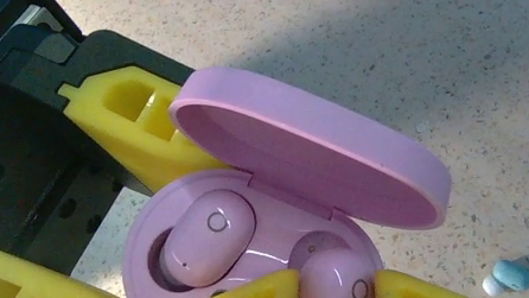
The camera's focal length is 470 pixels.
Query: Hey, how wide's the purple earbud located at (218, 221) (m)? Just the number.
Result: 0.014
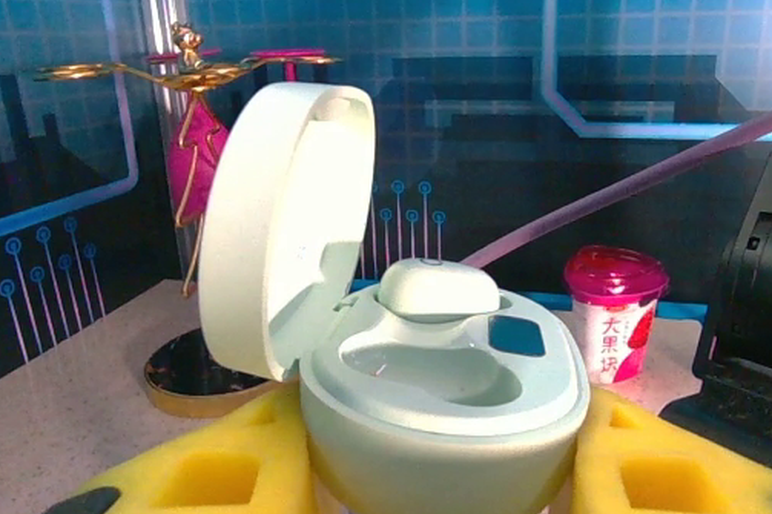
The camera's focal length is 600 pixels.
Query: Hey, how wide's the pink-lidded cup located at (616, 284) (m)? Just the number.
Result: 0.074
